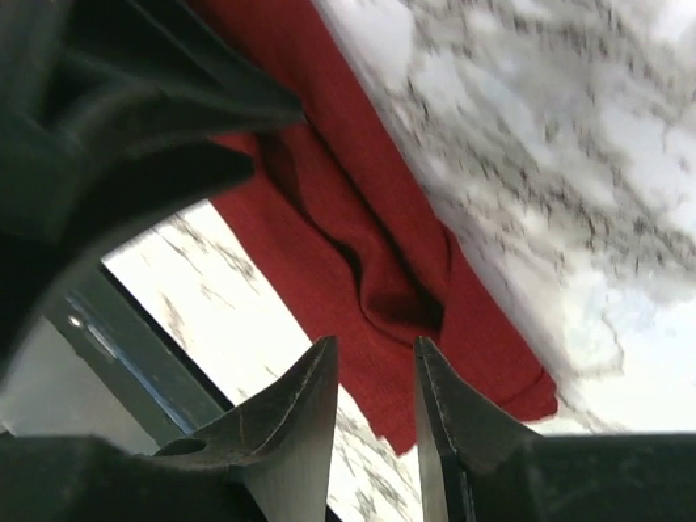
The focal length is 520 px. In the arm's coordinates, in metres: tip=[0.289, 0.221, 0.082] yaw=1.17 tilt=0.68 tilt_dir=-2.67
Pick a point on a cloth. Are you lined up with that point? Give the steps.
Cloth: pixel (334, 219)
Spot straight below the gripper: (462, 273)
Error right in the image ≈ -0.052 m
Error up in the image ≈ 0.016 m
Image right, in the arm's axes = (cos(yaw), sin(yaw)) = (cos(1.17), sin(1.17)) = (0.390, 0.921)
Image up, in the arm's axes = (-sin(yaw), cos(yaw)) = (-0.921, 0.390)
Move = error right · image right + error up · image up = -0.052 · (0.390, 0.921) + 0.016 · (-0.921, 0.390) = (-0.035, -0.042) m
Target = tip + move = (0.289, 0.221) + (-0.035, -0.042) = (0.254, 0.179) m
Distance to move = √((-0.035)² + (-0.042)²) = 0.055 m
Lined up (within 0.02 m)? 0.055 ≥ 0.02, so no
